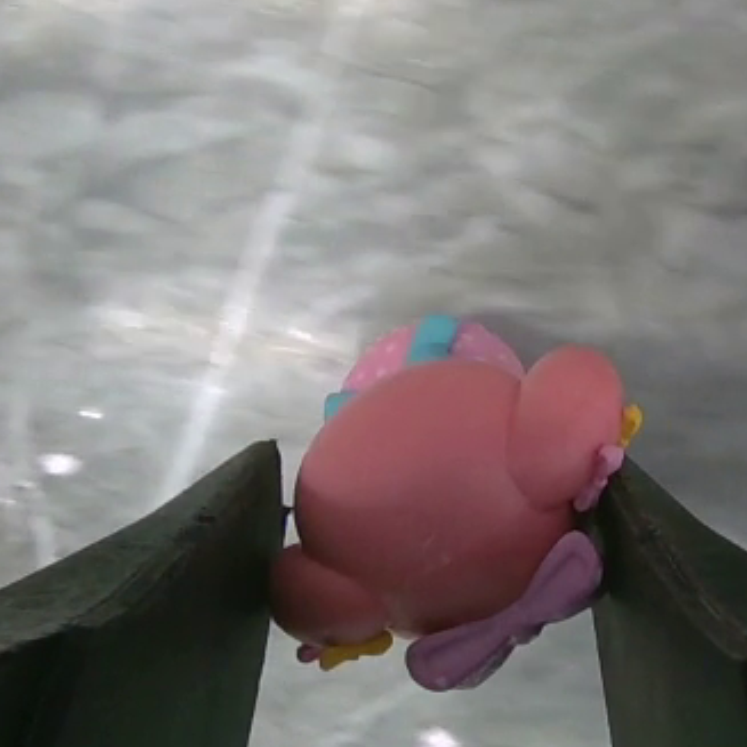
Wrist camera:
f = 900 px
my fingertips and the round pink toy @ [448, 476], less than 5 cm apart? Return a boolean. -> true
